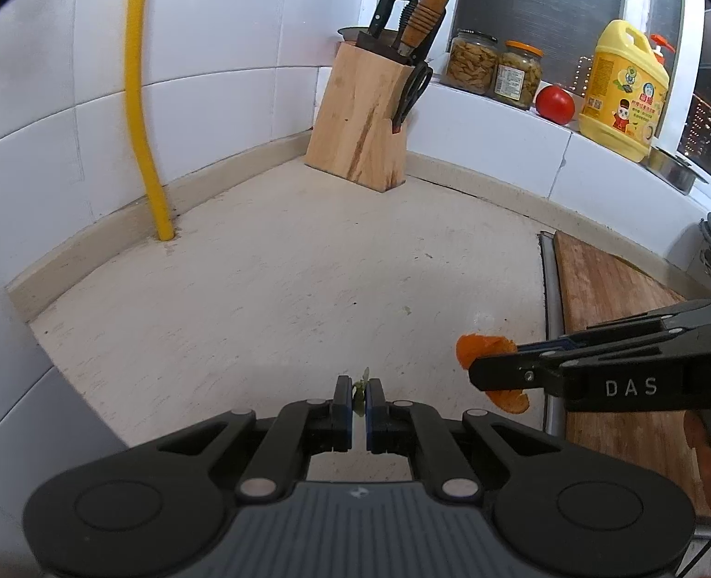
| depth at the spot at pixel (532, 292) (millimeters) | 344 |
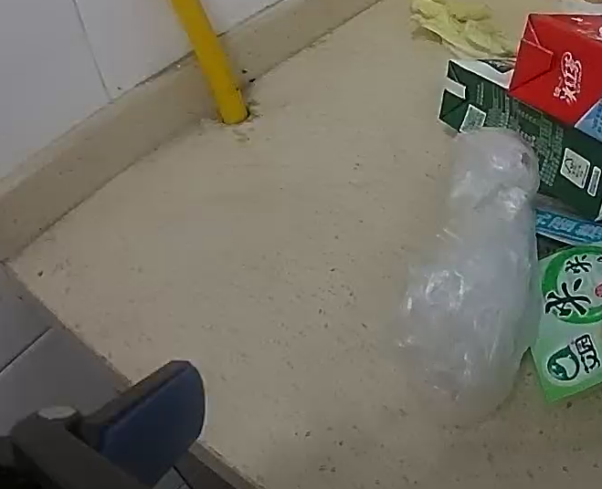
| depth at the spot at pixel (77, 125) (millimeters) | 426 |
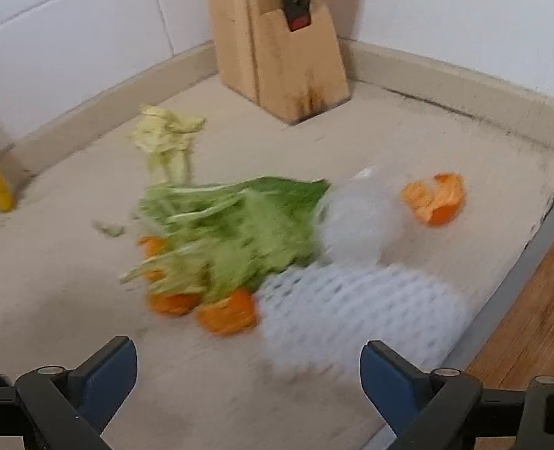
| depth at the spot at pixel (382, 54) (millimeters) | 437 |
